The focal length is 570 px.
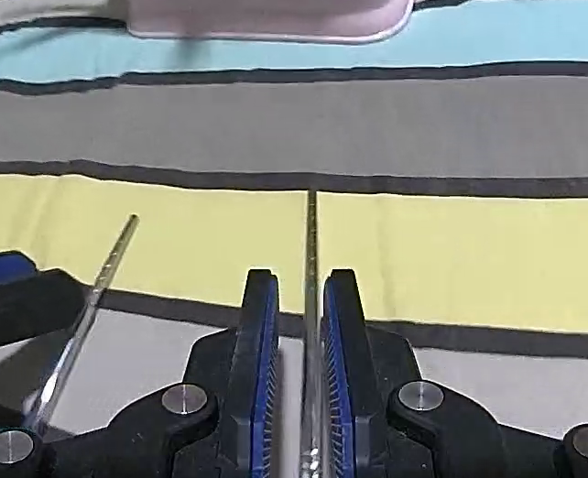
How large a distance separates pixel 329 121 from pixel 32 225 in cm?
12.3

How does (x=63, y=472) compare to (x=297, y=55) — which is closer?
(x=63, y=472)

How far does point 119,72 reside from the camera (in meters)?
0.247

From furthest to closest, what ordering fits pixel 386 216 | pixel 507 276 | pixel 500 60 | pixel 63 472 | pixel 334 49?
pixel 334 49 > pixel 500 60 > pixel 386 216 > pixel 507 276 > pixel 63 472

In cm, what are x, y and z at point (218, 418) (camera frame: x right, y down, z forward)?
(-1.1, 2.7, 8.1)

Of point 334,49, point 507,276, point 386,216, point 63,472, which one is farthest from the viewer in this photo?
point 334,49

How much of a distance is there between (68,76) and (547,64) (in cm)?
22.0

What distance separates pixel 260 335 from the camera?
0.325 ft

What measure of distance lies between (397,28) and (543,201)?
0.102 meters

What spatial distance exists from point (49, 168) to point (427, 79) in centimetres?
15.8

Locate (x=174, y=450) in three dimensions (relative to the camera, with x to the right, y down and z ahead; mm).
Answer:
(-17, 31, 75)

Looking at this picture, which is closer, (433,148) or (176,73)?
(433,148)

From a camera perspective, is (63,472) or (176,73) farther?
(176,73)

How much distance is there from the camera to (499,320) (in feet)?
0.482

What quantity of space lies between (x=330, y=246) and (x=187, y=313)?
0.049m

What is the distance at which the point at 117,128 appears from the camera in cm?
22.5

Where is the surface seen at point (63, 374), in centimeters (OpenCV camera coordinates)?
(-7.3, 4.6, 16.9)

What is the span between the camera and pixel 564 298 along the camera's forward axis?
0.145 meters

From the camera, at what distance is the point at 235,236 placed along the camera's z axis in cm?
18.3

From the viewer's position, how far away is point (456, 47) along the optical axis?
0.205 meters

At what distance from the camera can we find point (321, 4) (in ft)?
0.715

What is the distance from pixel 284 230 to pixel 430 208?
0.152 feet

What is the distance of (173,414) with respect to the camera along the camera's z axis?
0.080 m
